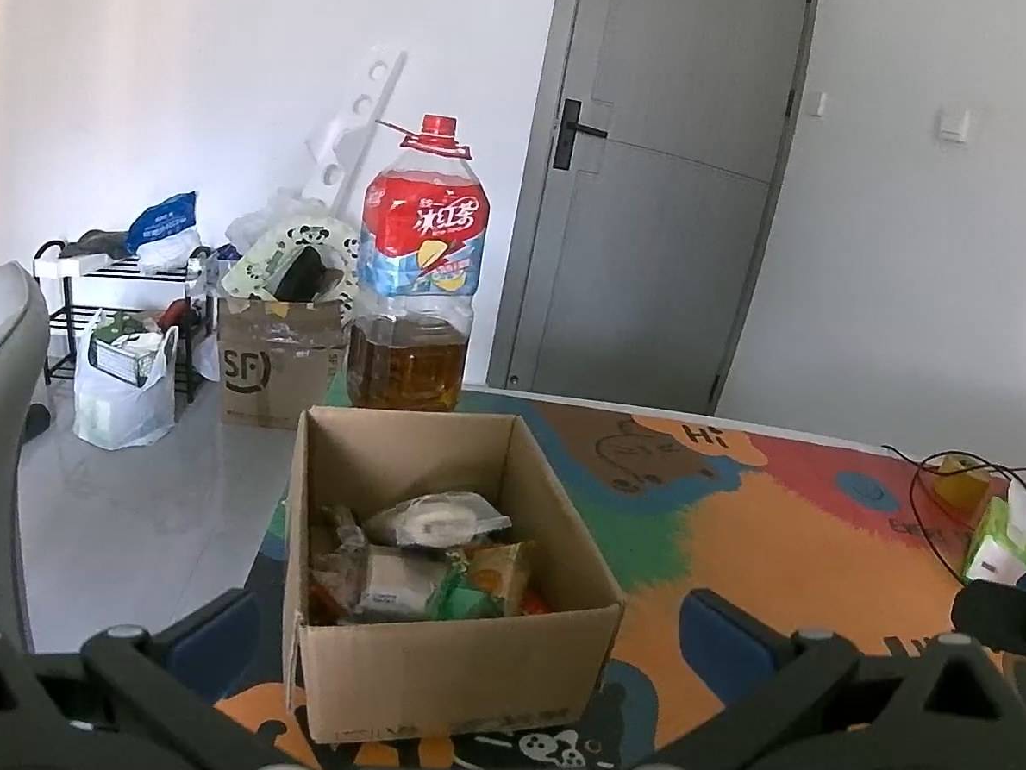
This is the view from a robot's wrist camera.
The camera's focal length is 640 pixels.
1. Distance from the cardboard box at x=504, y=673 to the white plastic bag at x=116, y=416?
69.5 inches
2. The cardboard box at x=504, y=673 vs the white plastic bag at x=116, y=416, which is nearer the lens?
The cardboard box
3. Is the cardboard box at x=504, y=673's width under 10 inches?
Yes
